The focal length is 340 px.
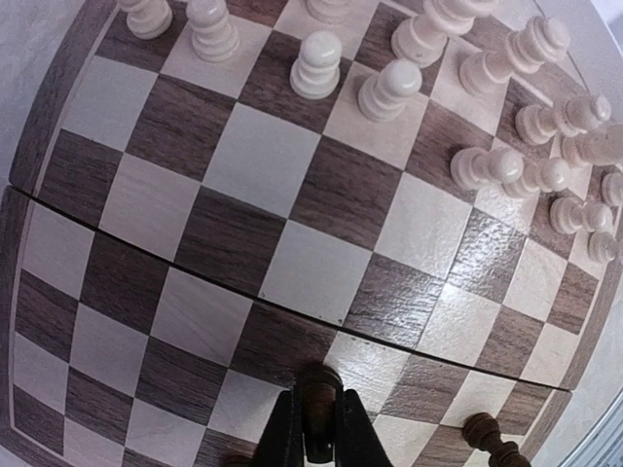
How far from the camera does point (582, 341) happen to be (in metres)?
0.132

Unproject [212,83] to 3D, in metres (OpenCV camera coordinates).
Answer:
(-0.033, -0.051, 0.105)

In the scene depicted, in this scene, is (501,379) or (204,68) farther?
(501,379)

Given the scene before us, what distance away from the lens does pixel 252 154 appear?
4.26 inches

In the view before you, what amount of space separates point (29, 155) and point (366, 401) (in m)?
0.162

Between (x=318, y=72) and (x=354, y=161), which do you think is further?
(x=354, y=161)

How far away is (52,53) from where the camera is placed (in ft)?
0.384

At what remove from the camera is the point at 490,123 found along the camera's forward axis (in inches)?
4.59

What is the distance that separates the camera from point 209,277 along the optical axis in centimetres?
11.0

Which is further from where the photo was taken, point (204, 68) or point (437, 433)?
point (437, 433)

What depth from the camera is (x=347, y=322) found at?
0.116 metres

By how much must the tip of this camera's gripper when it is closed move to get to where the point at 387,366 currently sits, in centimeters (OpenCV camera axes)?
(2.7, -0.2, 2.6)

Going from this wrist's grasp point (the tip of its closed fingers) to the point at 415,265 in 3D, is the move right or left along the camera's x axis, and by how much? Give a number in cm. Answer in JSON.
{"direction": "right", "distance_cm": 3.5}

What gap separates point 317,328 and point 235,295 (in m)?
0.030

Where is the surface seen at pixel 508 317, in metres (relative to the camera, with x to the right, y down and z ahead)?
(0.081, 0.035, 0.124)

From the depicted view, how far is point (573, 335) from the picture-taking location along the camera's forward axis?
131 mm

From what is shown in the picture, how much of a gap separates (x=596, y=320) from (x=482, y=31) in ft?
0.498

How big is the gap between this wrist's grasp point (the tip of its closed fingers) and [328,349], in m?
0.025

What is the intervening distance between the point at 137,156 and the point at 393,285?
0.099 meters

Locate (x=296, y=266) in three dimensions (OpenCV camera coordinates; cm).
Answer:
(-0.5, 1.0, 11.3)

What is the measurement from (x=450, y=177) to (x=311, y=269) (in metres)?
0.059

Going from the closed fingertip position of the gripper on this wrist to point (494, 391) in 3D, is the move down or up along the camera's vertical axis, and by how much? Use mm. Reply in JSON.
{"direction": "down", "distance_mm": 19}

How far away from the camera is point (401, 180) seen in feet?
0.375

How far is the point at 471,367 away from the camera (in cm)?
12.5
